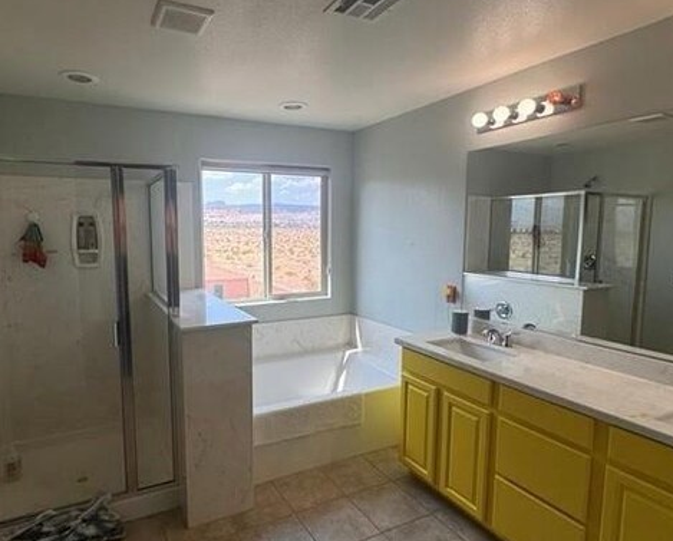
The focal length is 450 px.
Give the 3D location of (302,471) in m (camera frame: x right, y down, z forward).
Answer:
(-0.21, 1.24, 2.86)

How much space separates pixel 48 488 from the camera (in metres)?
2.72

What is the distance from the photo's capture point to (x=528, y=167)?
2642mm

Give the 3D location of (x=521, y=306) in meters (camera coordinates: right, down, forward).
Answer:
(1.10, 0.21, 2.60)

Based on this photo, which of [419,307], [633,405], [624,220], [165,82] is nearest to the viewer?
[633,405]

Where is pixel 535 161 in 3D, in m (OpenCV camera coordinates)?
(1.20, -0.66, 2.60)

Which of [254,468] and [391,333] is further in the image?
[391,333]

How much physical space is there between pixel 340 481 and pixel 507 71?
2.58m

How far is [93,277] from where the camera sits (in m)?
3.15

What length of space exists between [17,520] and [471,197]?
9.89 ft

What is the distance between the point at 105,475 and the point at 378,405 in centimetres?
169

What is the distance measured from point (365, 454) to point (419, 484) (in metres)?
0.45

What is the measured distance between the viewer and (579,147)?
7.56ft

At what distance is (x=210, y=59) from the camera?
230cm

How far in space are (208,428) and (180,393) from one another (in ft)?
0.76

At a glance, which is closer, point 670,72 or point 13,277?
point 670,72

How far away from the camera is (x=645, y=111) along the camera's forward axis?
1857 millimetres

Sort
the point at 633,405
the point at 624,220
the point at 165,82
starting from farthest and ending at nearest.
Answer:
the point at 165,82 > the point at 624,220 > the point at 633,405

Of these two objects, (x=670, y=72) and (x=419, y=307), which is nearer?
(x=670, y=72)

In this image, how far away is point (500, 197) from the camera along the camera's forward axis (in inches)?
110

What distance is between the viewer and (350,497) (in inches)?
102

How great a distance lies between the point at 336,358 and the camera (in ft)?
13.2

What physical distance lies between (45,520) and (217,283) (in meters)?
1.91
